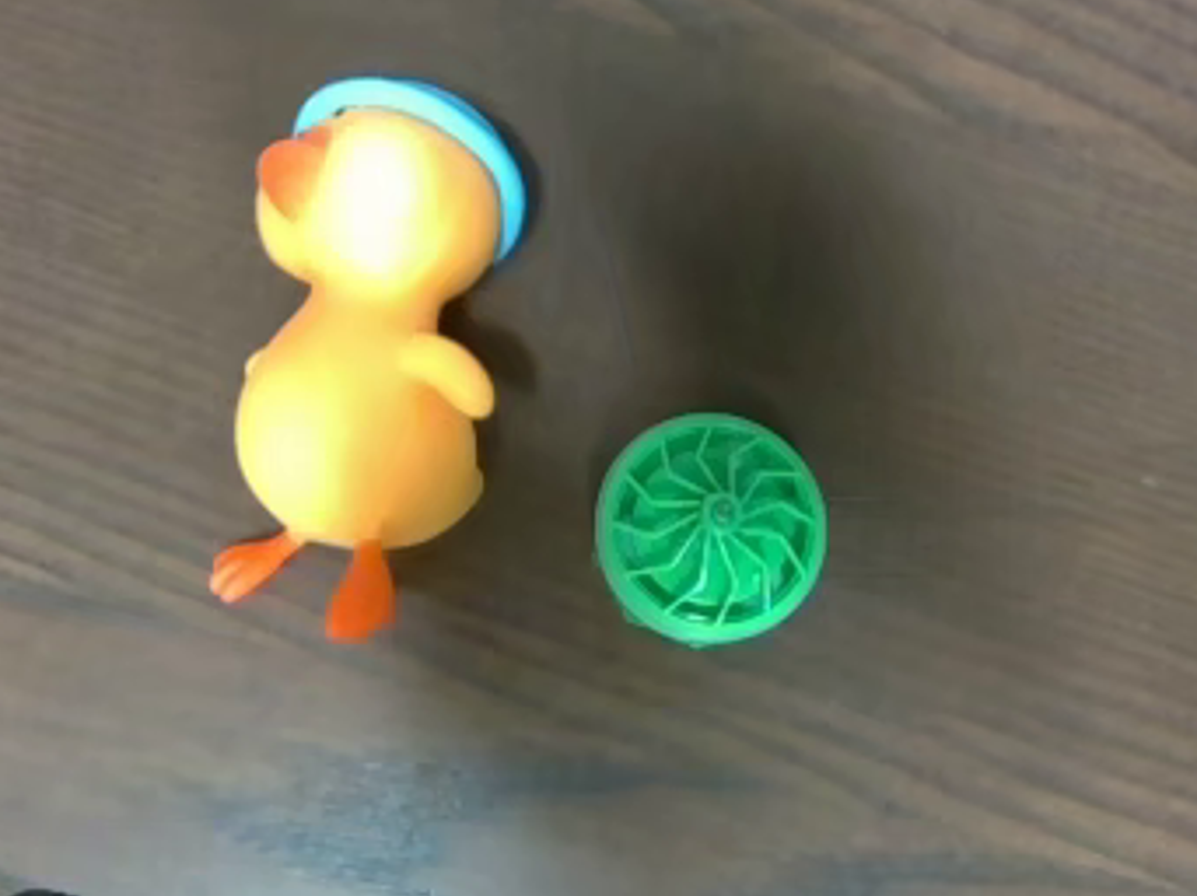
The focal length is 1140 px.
Using screen coordinates where y increases downward, is the dy needed to move a cursor from the duck to the green toy negative or positive?
1) positive 2) negative
1)
If a cursor that belongs on the green toy sat on the duck instead, which way would it be off, right or left?
1) right 2) left
2)
A person faces the camera. To push the duck toward the green toy, which way should they slide it, their left or right?
1) right 2) left
2)
